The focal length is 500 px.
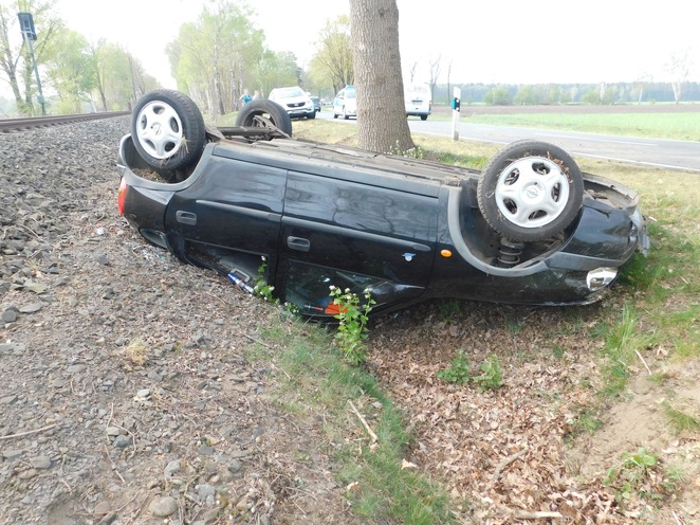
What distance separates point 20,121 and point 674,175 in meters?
16.0

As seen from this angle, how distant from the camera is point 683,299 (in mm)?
3893

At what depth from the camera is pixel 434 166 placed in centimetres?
486

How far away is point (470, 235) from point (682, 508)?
2105 mm

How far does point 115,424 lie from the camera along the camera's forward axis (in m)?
2.43

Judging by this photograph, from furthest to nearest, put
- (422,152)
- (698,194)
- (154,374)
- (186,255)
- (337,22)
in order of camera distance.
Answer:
(337,22) → (422,152) → (698,194) → (186,255) → (154,374)

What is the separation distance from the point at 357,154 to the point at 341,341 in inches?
76.8

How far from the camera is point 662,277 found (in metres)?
4.12

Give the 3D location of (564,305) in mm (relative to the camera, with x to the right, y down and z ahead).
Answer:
(1691, 339, 3942)

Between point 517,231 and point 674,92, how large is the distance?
7400 centimetres

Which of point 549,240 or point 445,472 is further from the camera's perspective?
point 549,240

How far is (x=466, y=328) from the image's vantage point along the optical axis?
4430 millimetres

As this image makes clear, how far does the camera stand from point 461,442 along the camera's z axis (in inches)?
138

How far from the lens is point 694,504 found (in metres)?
2.63

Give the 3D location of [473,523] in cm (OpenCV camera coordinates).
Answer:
(71, 151, 288)

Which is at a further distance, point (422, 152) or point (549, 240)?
point (422, 152)

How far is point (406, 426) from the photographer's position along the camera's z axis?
3.61 metres

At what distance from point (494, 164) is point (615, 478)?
215 cm

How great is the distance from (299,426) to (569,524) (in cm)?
162

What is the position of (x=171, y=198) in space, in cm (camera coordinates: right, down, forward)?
(-146, -52, 403)

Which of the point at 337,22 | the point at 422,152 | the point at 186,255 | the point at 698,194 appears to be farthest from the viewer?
the point at 337,22

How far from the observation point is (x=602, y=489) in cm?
294

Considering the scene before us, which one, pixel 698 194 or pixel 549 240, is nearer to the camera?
pixel 549 240
